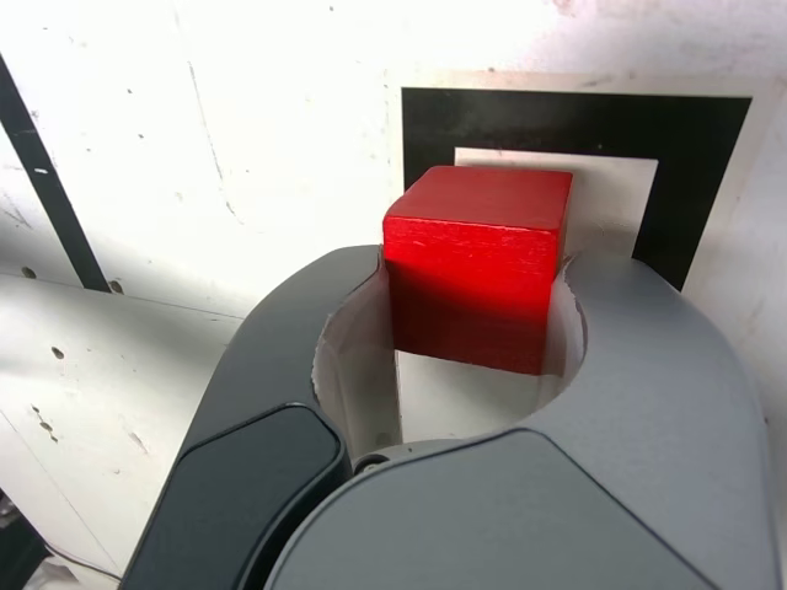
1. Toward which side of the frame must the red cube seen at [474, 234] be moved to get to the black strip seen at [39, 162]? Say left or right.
left
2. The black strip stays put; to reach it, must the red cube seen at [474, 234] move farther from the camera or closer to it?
farther
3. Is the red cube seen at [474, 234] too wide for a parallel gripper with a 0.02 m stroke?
yes
